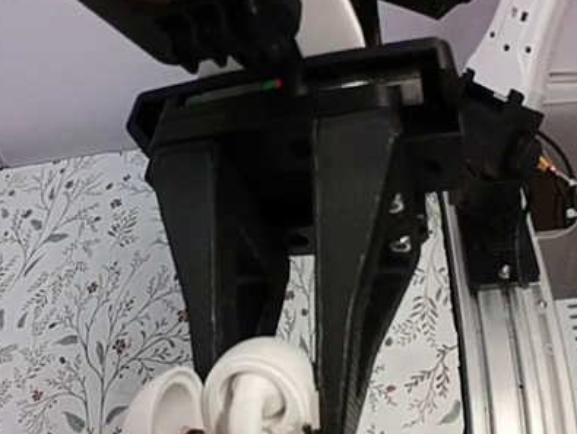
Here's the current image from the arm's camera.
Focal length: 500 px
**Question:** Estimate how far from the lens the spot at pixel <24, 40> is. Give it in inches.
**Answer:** 24 in

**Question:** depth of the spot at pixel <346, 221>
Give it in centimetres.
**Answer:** 11 cm

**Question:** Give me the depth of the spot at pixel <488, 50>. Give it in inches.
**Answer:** 14 in

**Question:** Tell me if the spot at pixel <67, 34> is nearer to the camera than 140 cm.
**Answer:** yes

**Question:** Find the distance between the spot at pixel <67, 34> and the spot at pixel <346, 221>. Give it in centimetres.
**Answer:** 63 cm

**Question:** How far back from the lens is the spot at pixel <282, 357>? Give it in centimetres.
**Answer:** 10 cm

